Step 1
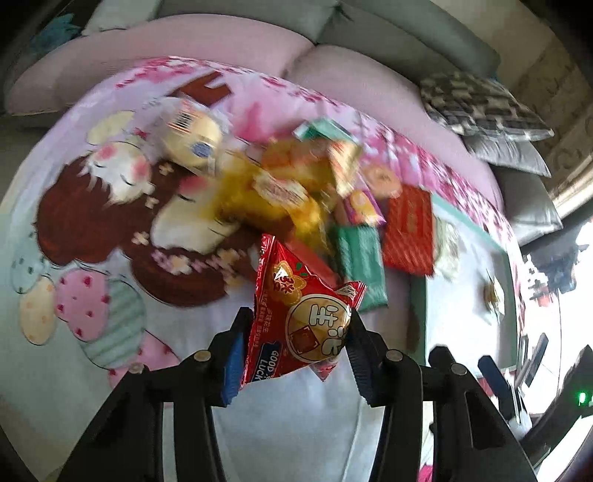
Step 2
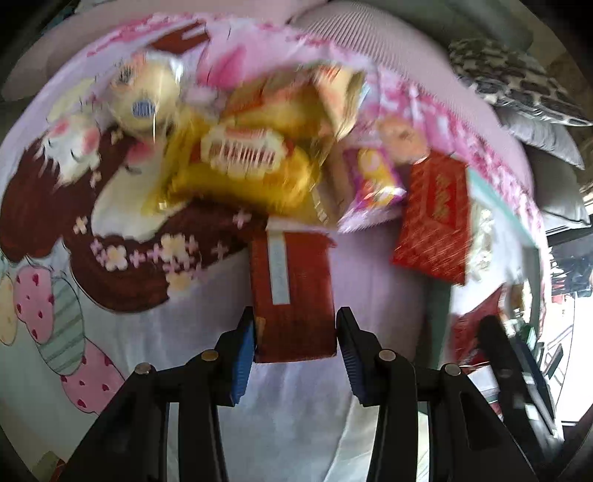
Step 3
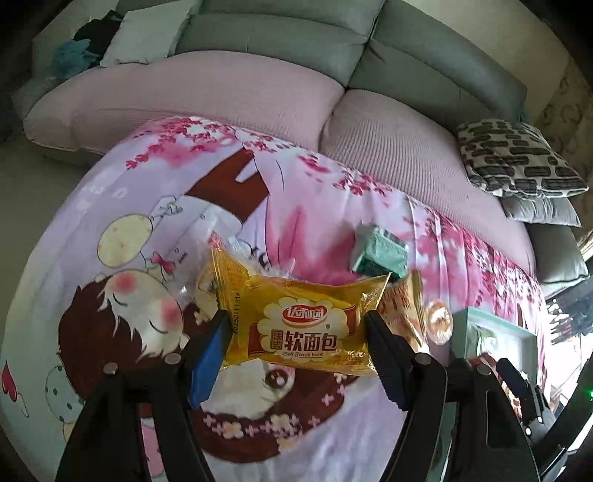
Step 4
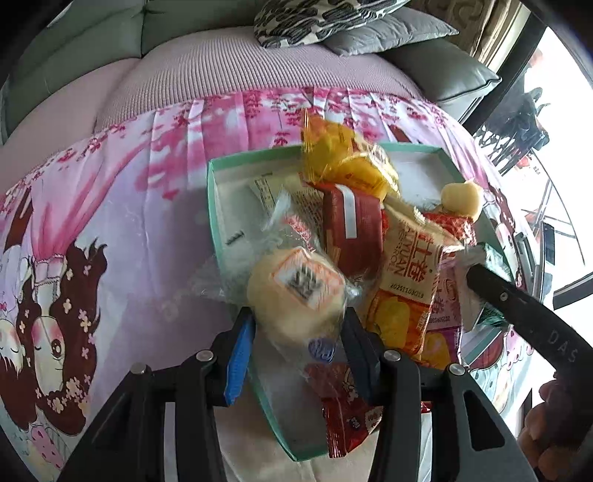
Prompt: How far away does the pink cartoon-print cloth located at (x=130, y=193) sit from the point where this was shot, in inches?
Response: 7.0

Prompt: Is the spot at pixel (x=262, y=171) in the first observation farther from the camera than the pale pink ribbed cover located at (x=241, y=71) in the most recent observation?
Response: No

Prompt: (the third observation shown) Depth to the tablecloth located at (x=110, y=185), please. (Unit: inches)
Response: 8.1

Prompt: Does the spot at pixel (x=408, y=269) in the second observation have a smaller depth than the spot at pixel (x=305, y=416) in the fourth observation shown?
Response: No

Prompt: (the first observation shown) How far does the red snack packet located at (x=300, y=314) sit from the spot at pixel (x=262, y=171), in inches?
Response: 4.5

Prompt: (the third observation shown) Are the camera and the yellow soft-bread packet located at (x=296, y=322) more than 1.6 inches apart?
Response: Yes

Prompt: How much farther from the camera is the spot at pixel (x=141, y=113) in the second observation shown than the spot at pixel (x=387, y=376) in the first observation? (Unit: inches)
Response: 1.2

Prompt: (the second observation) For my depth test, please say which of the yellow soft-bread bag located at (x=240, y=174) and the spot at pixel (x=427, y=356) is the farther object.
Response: spot at pixel (x=427, y=356)

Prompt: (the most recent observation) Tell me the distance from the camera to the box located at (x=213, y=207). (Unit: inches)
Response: 6.2

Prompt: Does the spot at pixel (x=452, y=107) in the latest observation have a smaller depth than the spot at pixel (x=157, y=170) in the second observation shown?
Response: No

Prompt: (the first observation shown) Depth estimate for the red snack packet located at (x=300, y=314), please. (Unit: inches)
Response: 4.0

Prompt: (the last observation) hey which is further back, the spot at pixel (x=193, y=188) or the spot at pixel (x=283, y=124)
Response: spot at pixel (x=283, y=124)

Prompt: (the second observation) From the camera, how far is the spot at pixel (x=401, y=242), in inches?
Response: 5.3

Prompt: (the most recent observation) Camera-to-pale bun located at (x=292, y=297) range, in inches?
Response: 4.1

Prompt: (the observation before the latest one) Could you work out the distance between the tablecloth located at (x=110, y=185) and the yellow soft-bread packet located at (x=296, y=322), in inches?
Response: 11.0

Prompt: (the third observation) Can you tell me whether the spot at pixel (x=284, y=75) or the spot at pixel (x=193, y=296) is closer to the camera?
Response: spot at pixel (x=193, y=296)

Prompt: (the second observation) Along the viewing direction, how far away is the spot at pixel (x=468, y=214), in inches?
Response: 5.3

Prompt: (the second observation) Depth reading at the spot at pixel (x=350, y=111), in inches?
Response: 4.3

